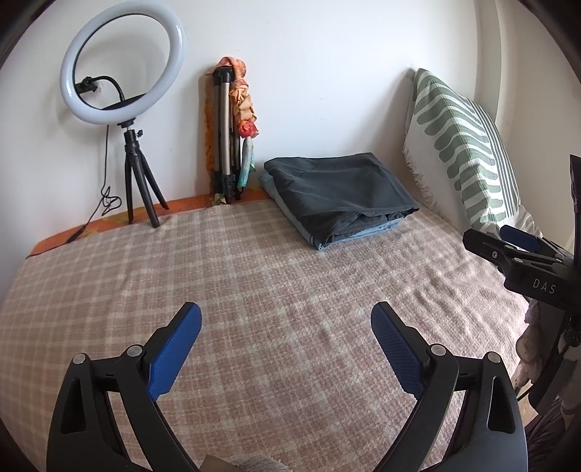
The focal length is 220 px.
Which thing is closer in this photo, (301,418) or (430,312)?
(301,418)

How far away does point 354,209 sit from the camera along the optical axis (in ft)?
1.115

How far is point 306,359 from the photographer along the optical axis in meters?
0.221

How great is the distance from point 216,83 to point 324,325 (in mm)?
472

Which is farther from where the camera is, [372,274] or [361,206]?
[361,206]

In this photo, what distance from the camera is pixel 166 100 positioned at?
355mm

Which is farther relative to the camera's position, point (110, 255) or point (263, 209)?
point (263, 209)

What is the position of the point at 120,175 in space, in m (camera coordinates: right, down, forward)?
(-0.398, -0.159, 0.409)

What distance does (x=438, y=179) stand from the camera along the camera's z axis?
508mm

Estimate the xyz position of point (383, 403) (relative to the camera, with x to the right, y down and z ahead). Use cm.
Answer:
(10.3, 17.3, 17.3)

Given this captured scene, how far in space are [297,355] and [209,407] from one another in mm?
114

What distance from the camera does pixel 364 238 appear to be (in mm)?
403

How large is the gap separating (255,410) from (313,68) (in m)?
0.641

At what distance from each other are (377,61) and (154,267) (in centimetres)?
73.2

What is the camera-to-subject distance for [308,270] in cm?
33.1

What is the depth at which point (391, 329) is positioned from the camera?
82mm

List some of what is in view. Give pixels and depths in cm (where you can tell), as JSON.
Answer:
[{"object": "folded light blue garment", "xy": [356, 236]}, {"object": "checked blanket", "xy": [254, 275], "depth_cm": 31.8}, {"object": "scarf", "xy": [244, 108], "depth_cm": 37.5}, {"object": "small tripod", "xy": [132, 145], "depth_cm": 32.4}]

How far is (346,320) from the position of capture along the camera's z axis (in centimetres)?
26.2
